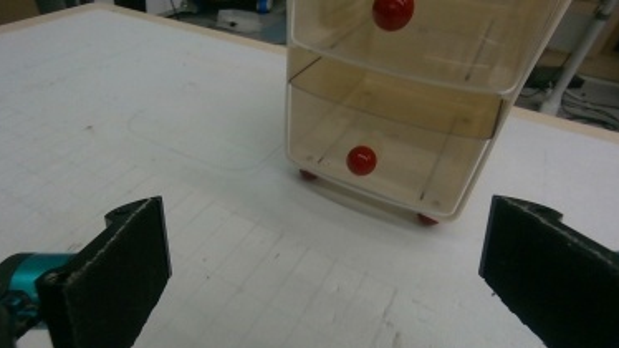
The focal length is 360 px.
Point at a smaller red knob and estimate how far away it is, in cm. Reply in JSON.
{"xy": [359, 156], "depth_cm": 20.4}
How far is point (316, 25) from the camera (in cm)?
20.8
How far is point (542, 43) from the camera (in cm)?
15.2
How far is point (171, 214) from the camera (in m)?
0.246
